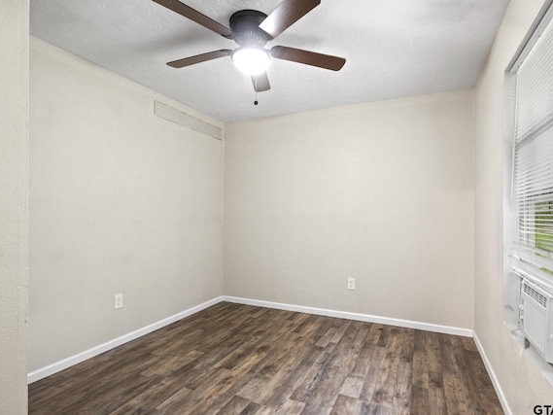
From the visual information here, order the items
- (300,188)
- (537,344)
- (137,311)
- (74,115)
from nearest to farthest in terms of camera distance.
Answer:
(537,344) < (74,115) < (137,311) < (300,188)

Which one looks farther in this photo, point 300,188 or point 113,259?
point 300,188

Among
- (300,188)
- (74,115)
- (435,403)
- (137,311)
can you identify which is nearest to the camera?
(435,403)

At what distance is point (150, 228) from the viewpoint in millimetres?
3276

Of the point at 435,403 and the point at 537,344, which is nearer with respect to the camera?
the point at 537,344

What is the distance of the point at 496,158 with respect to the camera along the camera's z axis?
7.30ft

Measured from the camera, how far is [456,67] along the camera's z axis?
9.12 feet

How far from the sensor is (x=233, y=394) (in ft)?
7.12

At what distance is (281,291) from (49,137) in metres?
2.86

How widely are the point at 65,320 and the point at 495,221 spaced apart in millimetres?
3197

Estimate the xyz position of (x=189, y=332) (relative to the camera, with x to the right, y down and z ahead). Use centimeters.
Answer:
(-86, 123, 326)

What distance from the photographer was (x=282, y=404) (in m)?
2.06

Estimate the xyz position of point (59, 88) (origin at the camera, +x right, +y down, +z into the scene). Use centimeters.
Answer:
(-164, -90, 249)

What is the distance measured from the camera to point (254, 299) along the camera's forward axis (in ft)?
13.9

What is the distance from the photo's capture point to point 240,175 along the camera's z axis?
14.3ft

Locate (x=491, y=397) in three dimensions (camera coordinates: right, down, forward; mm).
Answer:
(1372, 1217, 2129)

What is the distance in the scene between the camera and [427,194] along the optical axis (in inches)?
134

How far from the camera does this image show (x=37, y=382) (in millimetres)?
2304

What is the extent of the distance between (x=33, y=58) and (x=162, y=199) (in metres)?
1.57

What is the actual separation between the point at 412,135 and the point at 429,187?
565 mm

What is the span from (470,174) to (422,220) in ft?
2.05

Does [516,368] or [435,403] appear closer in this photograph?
[516,368]

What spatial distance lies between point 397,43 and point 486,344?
7.73 feet
